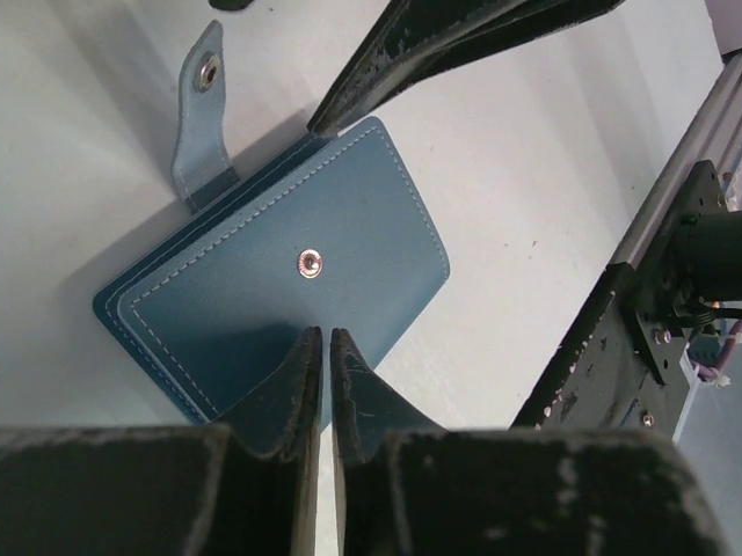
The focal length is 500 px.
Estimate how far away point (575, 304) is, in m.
0.283
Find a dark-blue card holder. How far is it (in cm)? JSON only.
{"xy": [206, 309], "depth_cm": 13.3}
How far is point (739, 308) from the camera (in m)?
0.348
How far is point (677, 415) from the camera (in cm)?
34.3
